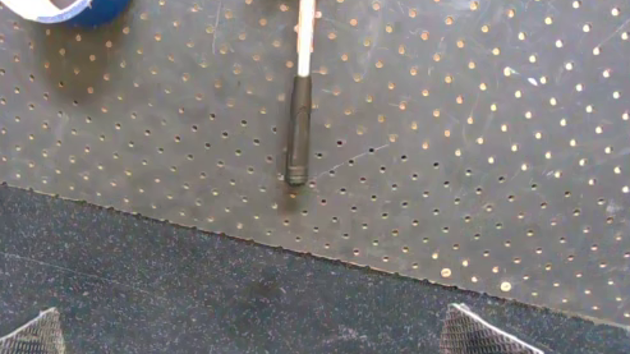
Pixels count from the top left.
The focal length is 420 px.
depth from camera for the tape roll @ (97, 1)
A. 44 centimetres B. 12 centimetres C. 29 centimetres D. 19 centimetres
C

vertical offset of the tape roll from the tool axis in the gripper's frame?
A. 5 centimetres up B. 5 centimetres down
A

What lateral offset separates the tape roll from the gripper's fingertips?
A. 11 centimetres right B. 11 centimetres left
B

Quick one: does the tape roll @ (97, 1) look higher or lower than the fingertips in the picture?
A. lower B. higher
B

